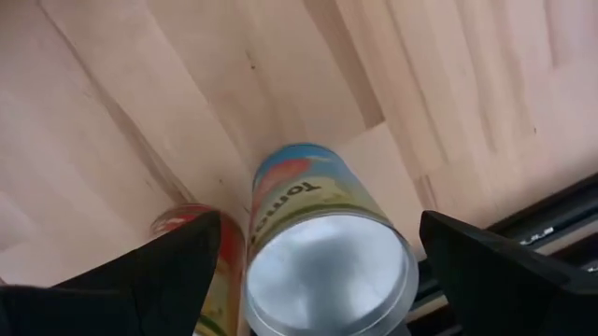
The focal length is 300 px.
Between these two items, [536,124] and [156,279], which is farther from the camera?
[536,124]

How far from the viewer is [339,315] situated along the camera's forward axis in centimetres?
12.4

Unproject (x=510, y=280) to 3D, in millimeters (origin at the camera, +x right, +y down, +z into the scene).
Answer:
(49, 25, 68)

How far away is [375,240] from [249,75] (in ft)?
0.397

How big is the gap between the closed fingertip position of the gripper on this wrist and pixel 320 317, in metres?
0.045

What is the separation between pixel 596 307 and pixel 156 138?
7.77 inches

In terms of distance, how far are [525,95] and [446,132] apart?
0.059m

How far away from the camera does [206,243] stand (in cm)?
9.1

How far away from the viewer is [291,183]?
0.142 meters

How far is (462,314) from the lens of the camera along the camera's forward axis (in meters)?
0.085

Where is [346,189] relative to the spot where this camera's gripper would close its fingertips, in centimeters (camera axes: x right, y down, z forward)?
(1.1, -1.0, 2.4)

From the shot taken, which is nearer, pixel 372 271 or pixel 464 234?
pixel 464 234

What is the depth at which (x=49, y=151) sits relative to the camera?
7.15 inches

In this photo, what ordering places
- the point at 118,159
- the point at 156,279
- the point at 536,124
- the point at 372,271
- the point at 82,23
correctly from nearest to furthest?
the point at 156,279, the point at 372,271, the point at 82,23, the point at 118,159, the point at 536,124

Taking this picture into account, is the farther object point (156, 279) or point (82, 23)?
point (82, 23)

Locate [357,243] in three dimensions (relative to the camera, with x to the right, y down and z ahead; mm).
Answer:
(23, 28, 115)

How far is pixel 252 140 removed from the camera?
193 mm

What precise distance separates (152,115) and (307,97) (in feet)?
0.311

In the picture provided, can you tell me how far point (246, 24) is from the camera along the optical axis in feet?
0.562

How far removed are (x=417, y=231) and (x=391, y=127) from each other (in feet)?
0.284

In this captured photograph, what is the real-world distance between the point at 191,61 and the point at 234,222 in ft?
0.349

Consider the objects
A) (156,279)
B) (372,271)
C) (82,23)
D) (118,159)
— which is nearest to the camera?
(156,279)

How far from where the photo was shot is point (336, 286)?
120mm

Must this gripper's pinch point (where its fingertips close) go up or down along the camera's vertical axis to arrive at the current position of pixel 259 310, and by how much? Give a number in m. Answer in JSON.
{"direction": "down", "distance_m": 0.037}

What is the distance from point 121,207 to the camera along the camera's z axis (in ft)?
0.649

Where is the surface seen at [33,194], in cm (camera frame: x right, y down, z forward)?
(-16.6, 1.5, 18.9)

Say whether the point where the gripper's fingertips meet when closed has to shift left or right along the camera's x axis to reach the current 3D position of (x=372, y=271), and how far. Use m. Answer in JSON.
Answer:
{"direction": "right", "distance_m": 0.019}
